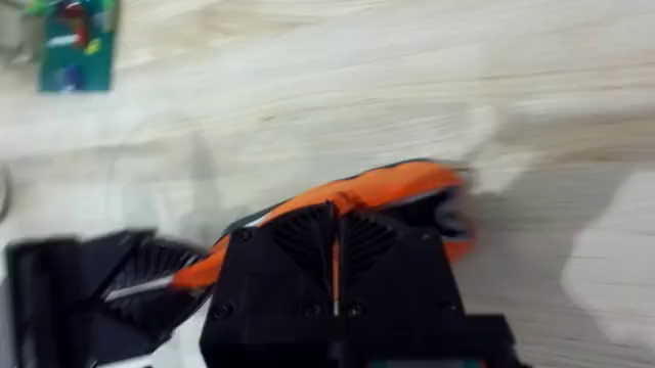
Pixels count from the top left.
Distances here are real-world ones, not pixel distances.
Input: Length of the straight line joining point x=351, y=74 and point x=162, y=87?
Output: 23.8 cm
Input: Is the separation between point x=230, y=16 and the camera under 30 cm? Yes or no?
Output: No
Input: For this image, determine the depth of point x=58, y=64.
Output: 51.8 cm
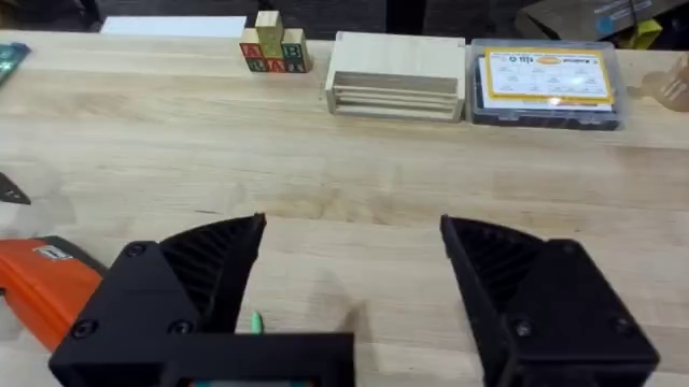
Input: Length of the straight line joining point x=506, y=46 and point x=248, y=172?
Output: 40.8 cm
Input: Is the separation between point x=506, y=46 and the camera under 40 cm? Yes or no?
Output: No
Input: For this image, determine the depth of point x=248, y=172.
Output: 53.7 cm
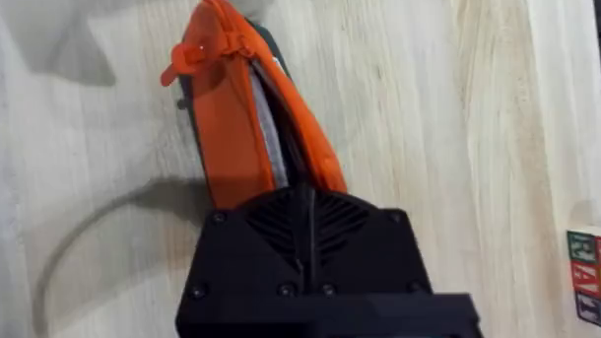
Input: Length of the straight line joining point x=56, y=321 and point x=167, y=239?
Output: 9.2 cm
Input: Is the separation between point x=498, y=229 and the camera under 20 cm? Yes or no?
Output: No
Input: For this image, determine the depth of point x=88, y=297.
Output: 26.4 cm
